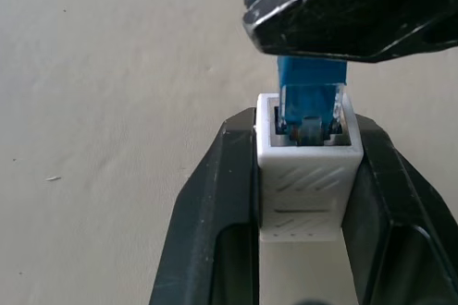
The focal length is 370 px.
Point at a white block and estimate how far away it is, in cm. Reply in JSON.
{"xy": [306, 181], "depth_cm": 7.3}
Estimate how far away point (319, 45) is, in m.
0.06
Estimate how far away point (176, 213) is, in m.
0.06
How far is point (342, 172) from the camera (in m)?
0.07
